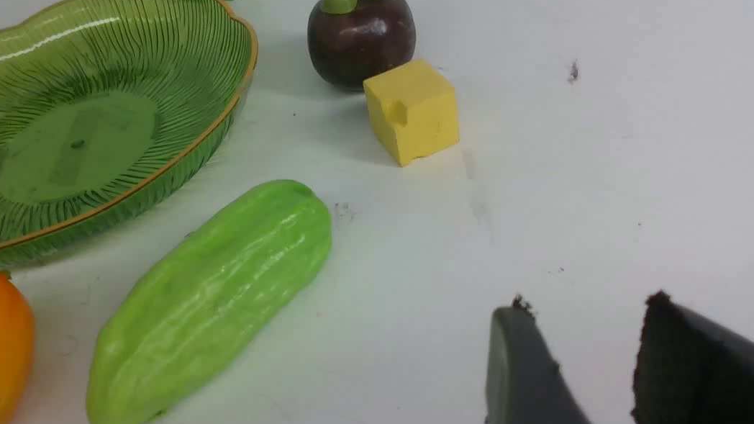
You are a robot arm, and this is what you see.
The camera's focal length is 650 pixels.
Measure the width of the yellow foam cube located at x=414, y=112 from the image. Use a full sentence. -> The true width of the yellow foam cube located at x=414, y=112 is 4.7 centimetres.
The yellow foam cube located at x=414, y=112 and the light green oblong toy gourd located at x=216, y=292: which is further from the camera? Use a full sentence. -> Seen from the camera, of the yellow foam cube located at x=414, y=112 and the light green oblong toy gourd located at x=216, y=292 the further one is the yellow foam cube.
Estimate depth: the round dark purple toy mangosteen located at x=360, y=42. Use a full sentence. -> The photo places the round dark purple toy mangosteen located at x=360, y=42 at a depth of 35.7 centimetres.
